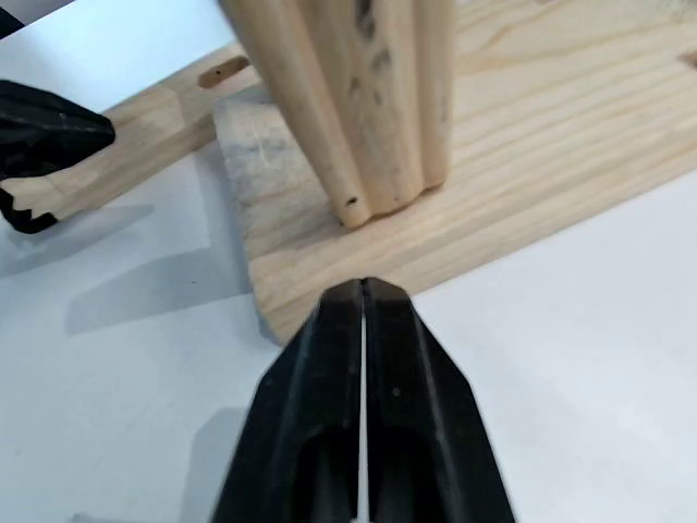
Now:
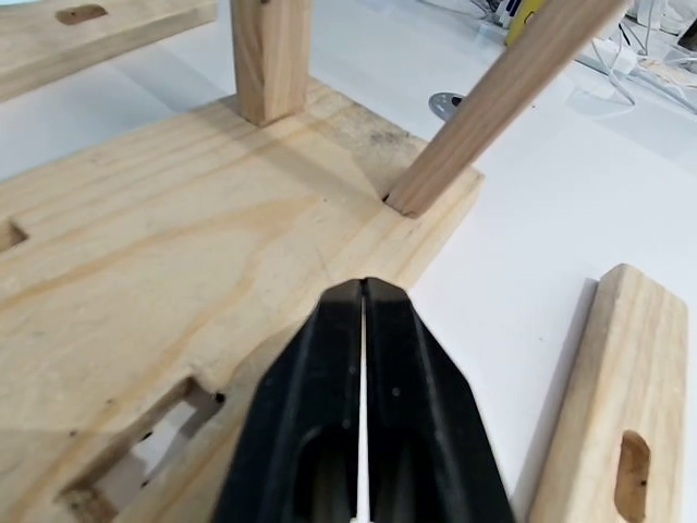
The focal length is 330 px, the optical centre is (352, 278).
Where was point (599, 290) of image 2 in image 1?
out of view
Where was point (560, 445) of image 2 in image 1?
out of view
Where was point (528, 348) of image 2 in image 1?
out of view
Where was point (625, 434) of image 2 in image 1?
out of view
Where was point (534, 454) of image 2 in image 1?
out of view
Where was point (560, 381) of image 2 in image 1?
out of view
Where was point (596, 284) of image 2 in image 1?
out of view
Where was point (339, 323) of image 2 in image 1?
on the gripper
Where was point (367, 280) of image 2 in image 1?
on the gripper
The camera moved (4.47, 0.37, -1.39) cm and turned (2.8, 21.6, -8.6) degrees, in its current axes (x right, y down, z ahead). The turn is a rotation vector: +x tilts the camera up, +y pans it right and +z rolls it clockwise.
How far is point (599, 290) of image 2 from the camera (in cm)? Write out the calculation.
Match in image 1: out of view, so can't triangulate
Depth ≈ 18.2 cm
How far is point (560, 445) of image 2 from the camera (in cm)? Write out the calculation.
Match in image 1: out of view, so can't triangulate
Depth ≈ 12.1 cm
